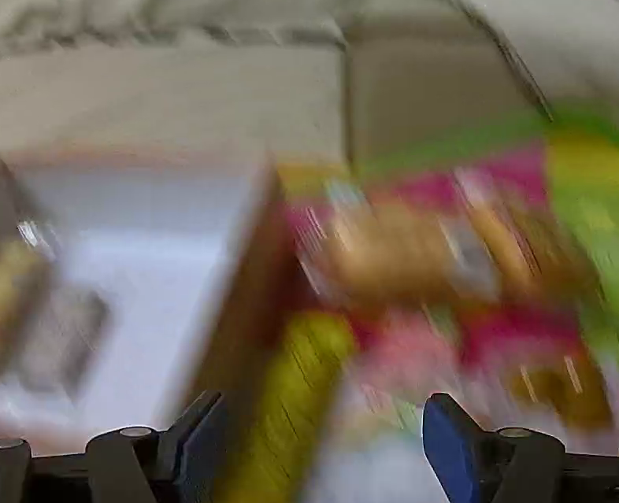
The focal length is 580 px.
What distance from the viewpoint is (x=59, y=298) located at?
0.326 m

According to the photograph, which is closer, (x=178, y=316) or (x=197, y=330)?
(x=197, y=330)

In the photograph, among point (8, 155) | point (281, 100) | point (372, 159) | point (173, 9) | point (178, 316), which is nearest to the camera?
point (178, 316)

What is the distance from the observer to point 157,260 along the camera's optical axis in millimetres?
358

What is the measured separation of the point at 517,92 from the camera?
1.303 feet

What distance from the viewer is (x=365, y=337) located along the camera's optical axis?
0.288m

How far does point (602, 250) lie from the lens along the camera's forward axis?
0.354 m

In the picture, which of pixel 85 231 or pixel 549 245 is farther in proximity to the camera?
pixel 85 231

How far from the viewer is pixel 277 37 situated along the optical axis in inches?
38.53

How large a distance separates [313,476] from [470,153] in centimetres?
28.2

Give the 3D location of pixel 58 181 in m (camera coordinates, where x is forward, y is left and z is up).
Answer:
(0.355, 0.162, 0.046)

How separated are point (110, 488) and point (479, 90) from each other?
1.286 feet

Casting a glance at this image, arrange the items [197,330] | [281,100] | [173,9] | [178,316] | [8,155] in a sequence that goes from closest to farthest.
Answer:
[197,330]
[178,316]
[8,155]
[281,100]
[173,9]

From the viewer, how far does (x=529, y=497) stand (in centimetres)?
7.1

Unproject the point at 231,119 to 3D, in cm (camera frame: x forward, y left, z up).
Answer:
(70.1, 9.5, 16.1)

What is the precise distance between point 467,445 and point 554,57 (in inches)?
14.10

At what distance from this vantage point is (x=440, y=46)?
39.4cm

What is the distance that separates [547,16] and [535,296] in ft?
0.749

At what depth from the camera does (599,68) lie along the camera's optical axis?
36.8cm

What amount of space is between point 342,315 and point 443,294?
5.2cm

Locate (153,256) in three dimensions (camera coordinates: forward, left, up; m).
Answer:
(0.362, 0.098, -0.003)

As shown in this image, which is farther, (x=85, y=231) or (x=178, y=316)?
(x=85, y=231)

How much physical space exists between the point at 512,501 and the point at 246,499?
173 millimetres
